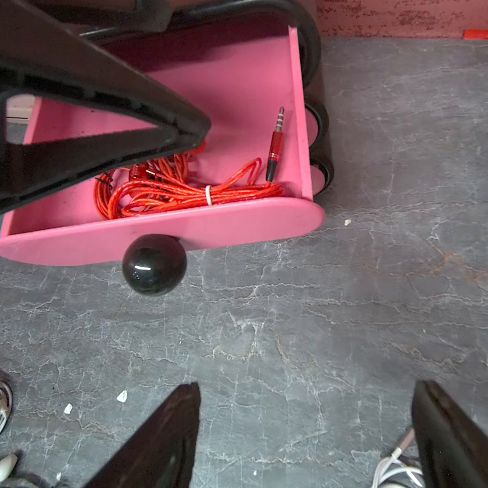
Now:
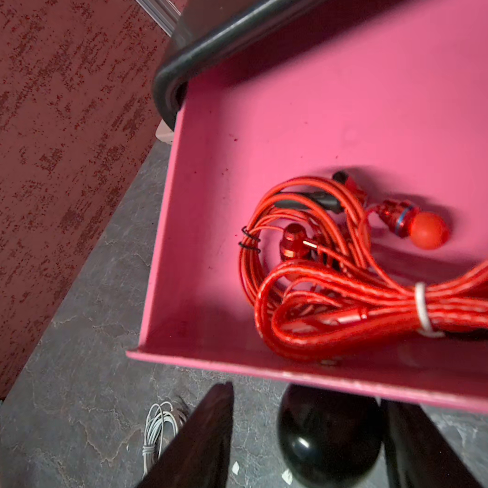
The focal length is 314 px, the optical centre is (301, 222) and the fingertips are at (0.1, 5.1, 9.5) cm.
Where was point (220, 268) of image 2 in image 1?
[73, 203]
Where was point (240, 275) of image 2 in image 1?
[99, 201]
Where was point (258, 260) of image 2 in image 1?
[109, 188]
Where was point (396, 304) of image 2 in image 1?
[195, 196]
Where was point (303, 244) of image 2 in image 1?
[149, 175]
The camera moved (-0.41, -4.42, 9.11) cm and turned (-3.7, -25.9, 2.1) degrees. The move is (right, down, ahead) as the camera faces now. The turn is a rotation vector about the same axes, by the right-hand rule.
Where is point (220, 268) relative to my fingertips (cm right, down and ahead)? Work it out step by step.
Match in image 1: (73, 203)
Lens distortion: small
Without the rotation = (73, 203) rotated by (3.7, 25.9, -2.1) degrees = (244, 192)
Shift in y = 192 - 268 = -76 px
Pixels from centre = 192 - 222 = -30 px
Depth = (focal length · move down - pixels from centre · move ahead) / shift = (314 · (-4.42) - (-30) · 9.11) / (-76) = (-1387.88 - (-273.3)) / (-76) = -1114.58 / (-76) = 14.7 cm
Right of the camera ≈ -3.8 cm
Down from the camera ≈ 2.0 cm
From the fingertips = (right, down, depth) - fingertips = (-3.8, 2.0, 14.7) - (0.1, 5.1, 9.5) = (-3.9, -3.1, 5.2) cm
Would closing now pinch that exact spot? no
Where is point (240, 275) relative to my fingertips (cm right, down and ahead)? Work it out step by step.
Match in image 1: (99, 201)
Lens distortion: small
Without the rotation = (99, 201) rotated by (3.7, 25.9, -2.1) degrees = (262, 189)
Shift in y = 189 - 275 = -86 px
Pixels from centre = 189 - 222 = -33 px
Depth = (focal length · move down - pixels from centre · move ahead) / shift = (314 · (-4.42) - (-33) · 9.11) / (-86) = (-1387.88 - (-300.63)) / (-86) = -1087.25 / (-86) = 12.6 cm
Right of the camera ≈ -2.4 cm
Down from the camera ≈ 2.0 cm
From the fingertips = (right, down, depth) - fingertips = (-2.4, 2.0, 12.6) - (0.1, 5.1, 9.5) = (-2.5, -3.1, 3.1) cm
Would closing now pinch that exact spot? no
